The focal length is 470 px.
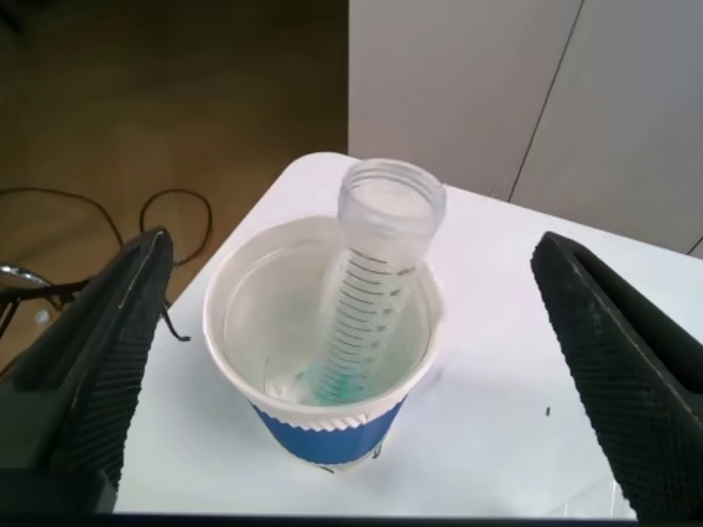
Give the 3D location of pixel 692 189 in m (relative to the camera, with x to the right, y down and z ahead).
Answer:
(0.679, -0.149, 1.007)

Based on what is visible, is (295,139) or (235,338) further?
(295,139)

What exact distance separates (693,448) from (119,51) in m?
2.269

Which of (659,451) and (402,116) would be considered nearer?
(659,451)

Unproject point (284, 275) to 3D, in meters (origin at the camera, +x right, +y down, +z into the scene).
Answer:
(-0.025, 0.005, 0.174)

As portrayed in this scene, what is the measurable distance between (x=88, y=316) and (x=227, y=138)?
5.098ft

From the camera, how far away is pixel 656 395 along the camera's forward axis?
3.19 inches

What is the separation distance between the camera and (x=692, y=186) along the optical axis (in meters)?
1.002

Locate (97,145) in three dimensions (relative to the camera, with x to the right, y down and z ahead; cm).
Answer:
(-85.9, -39.9, 152.0)

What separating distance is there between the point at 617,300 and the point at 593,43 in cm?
94.6

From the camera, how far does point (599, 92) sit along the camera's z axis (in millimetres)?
930

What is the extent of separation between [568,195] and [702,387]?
44.98 inches

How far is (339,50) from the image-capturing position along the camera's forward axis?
1.843 metres

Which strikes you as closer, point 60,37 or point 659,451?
point 659,451

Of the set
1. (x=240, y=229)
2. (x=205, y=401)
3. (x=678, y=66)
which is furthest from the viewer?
(x=678, y=66)

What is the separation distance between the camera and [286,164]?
1465 millimetres

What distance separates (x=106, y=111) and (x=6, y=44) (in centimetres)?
83.9

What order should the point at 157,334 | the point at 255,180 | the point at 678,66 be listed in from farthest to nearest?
the point at 255,180
the point at 678,66
the point at 157,334

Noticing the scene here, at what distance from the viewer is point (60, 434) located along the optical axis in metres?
0.065

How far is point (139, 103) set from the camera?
5.448 ft

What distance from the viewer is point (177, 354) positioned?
9.30 inches

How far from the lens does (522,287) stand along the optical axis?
265 millimetres

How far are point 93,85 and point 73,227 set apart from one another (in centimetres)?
76.3
